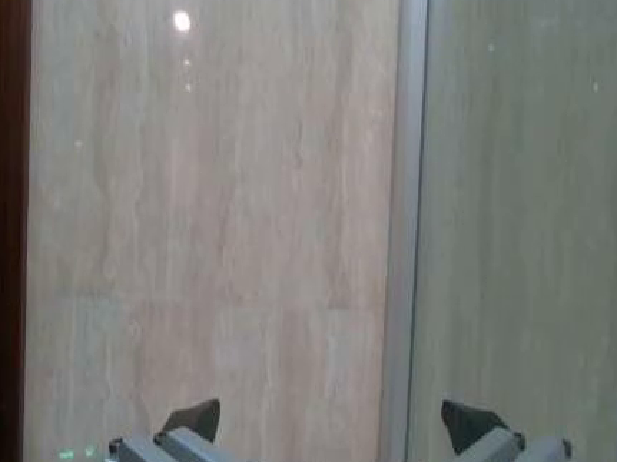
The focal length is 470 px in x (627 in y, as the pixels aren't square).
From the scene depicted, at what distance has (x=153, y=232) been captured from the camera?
620mm

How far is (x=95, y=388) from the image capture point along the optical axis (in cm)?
60.8

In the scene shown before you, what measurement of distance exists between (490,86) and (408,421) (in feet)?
1.18

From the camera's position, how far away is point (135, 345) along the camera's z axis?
617 mm

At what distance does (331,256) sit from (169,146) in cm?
24.9

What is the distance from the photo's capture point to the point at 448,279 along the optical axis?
598 millimetres

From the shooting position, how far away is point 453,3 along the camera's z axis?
2.037 feet

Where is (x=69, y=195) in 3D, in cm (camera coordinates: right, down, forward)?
(-30.6, -3.4, 59.8)

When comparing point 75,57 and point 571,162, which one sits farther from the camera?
point 75,57

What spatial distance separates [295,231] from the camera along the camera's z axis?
0.66 m

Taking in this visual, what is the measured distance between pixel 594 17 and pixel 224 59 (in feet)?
1.42

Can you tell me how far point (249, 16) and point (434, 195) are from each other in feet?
1.02

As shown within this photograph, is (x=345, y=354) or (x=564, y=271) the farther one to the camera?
(x=345, y=354)

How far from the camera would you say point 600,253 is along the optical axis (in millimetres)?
370

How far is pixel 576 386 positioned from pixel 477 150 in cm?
23.3

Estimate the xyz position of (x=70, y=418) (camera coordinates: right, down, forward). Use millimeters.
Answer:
(-312, 185, 602)

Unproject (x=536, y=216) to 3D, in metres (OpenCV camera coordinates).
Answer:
(0.218, -0.010, 0.444)

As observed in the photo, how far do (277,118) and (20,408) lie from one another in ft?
1.43

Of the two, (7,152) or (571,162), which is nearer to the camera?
(571,162)

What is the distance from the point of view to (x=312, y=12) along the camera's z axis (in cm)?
66.2

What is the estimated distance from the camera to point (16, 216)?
569 mm
